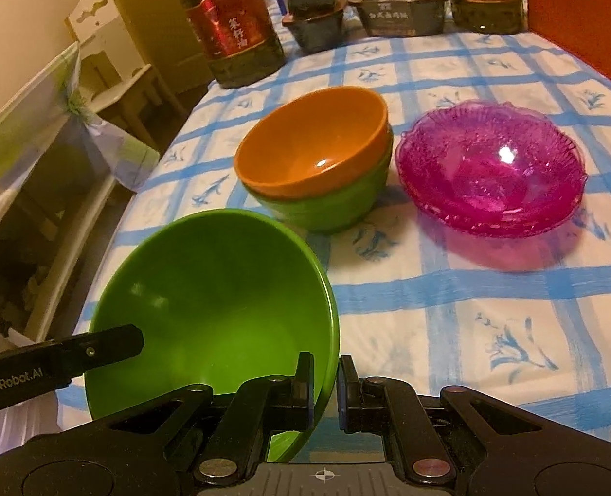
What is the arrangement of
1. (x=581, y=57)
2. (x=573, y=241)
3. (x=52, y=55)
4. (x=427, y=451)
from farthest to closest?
(x=52, y=55) → (x=581, y=57) → (x=573, y=241) → (x=427, y=451)

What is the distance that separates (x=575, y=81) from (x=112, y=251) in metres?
0.745

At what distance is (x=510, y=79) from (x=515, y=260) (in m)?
0.336

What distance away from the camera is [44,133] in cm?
70.6

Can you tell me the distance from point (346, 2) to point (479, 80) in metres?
0.355

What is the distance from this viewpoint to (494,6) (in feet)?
1.683

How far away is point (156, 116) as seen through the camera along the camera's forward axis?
2.069m

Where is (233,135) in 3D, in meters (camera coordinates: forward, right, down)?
(0.557, -0.116, -0.181)

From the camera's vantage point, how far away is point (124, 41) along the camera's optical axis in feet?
4.577

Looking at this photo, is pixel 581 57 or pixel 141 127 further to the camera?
pixel 141 127

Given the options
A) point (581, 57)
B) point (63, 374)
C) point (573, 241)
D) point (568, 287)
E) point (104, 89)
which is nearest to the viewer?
point (63, 374)

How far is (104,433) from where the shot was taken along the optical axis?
59 mm

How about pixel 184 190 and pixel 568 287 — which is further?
pixel 184 190

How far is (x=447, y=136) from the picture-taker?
14.06 inches

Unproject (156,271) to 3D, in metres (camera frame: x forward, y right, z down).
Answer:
(0.187, -0.082, 0.012)

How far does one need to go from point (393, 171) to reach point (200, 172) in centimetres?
28.8

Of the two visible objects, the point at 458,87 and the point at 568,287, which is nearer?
the point at 568,287

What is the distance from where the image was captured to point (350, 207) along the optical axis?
311 millimetres

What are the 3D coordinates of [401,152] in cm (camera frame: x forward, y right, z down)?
(33.0, 9.0, -9.2)

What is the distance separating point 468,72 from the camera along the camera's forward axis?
0.482 meters

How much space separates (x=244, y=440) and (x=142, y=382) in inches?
5.49

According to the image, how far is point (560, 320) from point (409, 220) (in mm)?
168

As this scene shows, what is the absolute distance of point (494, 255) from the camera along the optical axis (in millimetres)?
285
